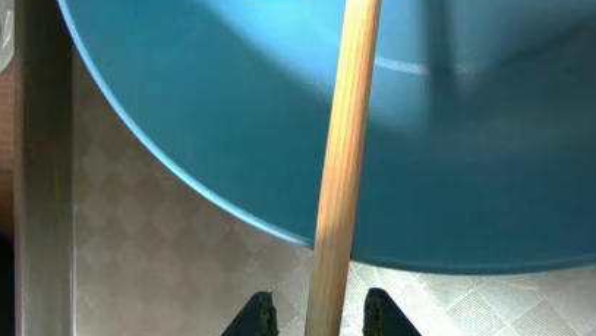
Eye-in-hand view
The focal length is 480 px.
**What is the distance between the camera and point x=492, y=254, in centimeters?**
8.7 cm

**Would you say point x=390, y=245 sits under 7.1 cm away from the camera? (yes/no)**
no

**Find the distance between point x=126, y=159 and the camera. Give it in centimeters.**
18.2 cm

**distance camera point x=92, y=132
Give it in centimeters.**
18.8 cm

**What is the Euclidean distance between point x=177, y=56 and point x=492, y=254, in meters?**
0.097 m

